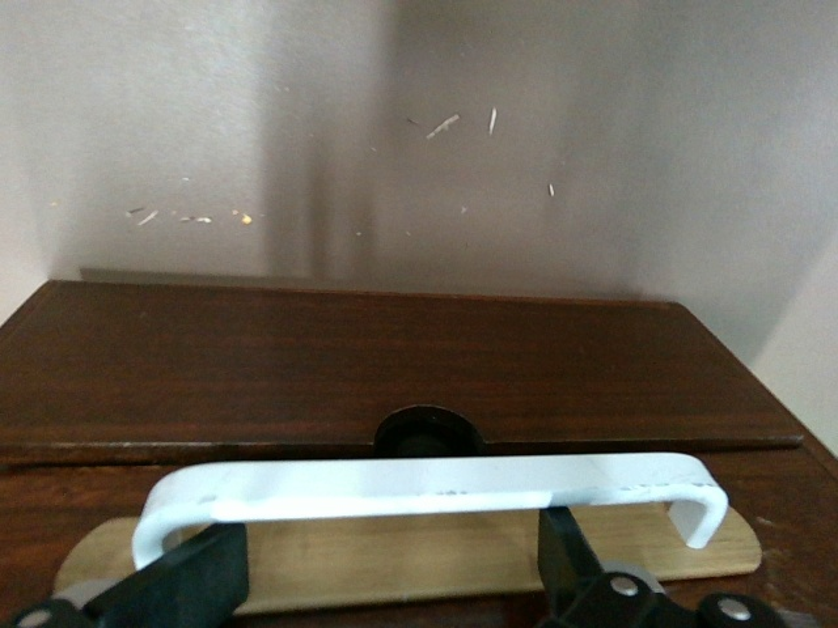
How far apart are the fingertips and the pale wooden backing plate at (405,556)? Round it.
Roughly 2 centimetres.
